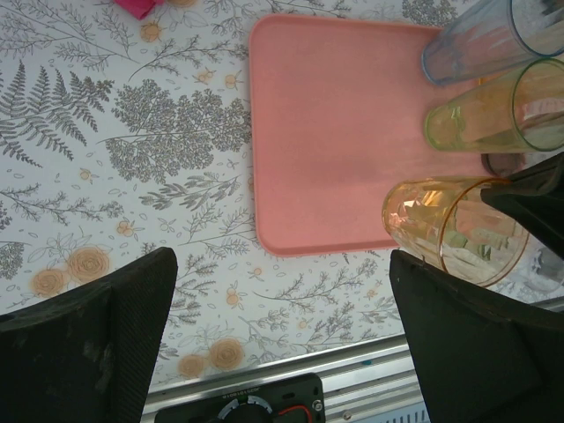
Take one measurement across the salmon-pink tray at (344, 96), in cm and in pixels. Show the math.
Physical size ≈ 27.4 cm
Edges: (364, 21), (372, 249)
Size in pixels = sqrt((372 - 364)^2 + (249 - 21)^2) = 228 px
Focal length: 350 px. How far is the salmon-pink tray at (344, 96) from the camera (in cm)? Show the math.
Depth = focal length * physical size / size in pixels = 350 * 27.4 / 228 = 42.1 cm
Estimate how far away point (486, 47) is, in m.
0.33
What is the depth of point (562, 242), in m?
0.22
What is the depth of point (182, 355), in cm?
39.0
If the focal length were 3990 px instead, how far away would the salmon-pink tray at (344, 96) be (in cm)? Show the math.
Depth = focal length * physical size / size in pixels = 3990 * 27.4 / 228 = 479.5 cm
